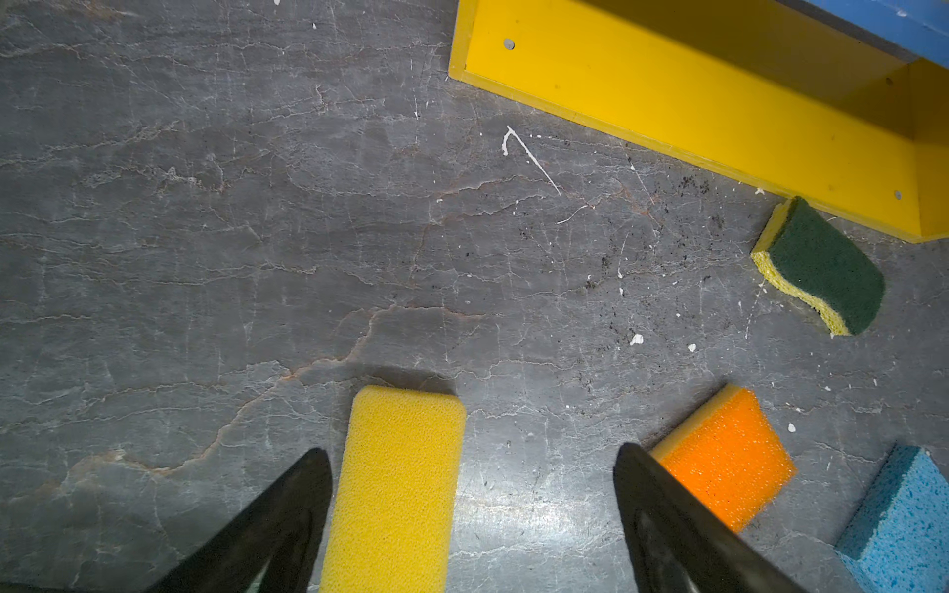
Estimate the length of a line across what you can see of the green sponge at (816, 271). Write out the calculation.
Actual size: about 6.9 cm
Edges: (795, 296), (847, 238)
Apparent size = sqrt((847 - 795)^2 + (296 - 238)^2) = 78 px
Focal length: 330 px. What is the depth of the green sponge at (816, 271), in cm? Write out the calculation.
Distance = focal length * actual size / apparent size = 330 * 6.9 / 78 = 29.2 cm
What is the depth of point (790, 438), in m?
0.283
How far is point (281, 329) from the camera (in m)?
0.222
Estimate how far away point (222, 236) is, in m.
0.223
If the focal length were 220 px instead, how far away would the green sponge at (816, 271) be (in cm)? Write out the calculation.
Distance = focal length * actual size / apparent size = 220 * 6.9 / 78 = 19.5 cm
